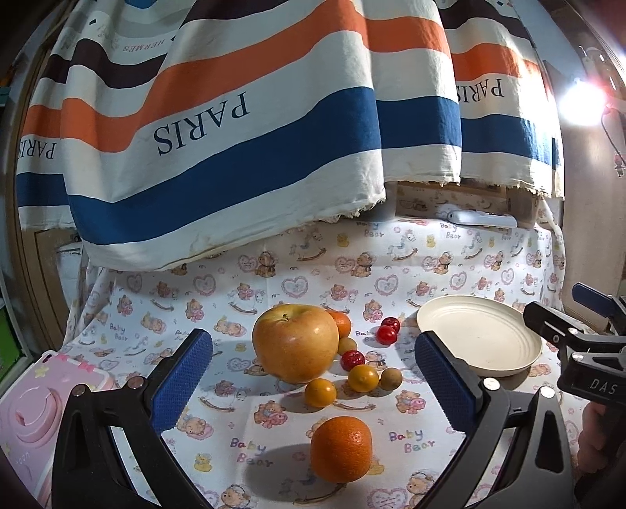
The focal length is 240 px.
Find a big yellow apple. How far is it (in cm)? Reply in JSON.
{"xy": [294, 338], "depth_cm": 19.4}
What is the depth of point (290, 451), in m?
0.145
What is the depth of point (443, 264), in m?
0.327
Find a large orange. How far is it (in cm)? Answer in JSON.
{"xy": [344, 327], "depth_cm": 27.8}
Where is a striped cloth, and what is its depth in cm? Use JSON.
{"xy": [186, 129], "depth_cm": 22.3}
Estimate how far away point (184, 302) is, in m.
0.314
